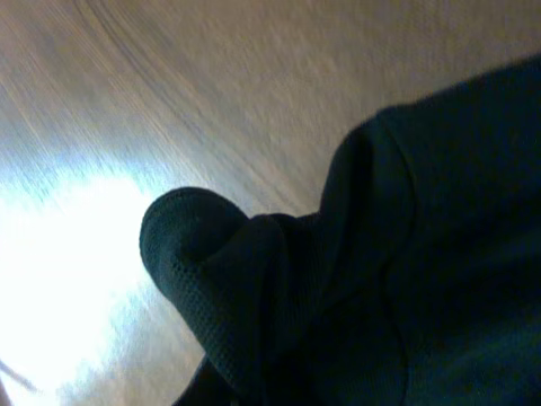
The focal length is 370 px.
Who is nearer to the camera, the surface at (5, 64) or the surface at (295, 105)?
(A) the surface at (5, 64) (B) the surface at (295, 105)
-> B
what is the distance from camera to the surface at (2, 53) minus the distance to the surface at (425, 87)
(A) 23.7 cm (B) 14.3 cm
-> B
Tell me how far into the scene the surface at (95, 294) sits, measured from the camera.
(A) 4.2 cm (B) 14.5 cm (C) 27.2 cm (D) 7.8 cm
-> C
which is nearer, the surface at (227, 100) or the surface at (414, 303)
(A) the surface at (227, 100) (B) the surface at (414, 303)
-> B
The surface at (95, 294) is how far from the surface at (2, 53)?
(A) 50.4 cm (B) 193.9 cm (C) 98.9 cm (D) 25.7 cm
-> D
